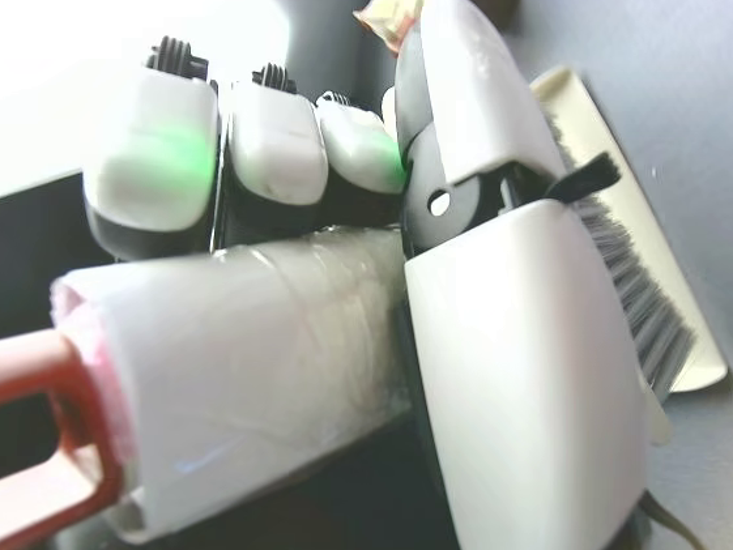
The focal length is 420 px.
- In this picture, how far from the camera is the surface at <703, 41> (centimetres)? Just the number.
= 15.0
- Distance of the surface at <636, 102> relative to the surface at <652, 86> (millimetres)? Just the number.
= 10
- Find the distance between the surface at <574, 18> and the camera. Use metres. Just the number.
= 0.202
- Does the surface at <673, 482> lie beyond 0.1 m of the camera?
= Yep
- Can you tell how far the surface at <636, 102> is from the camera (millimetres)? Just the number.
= 186
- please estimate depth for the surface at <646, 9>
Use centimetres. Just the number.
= 16.7
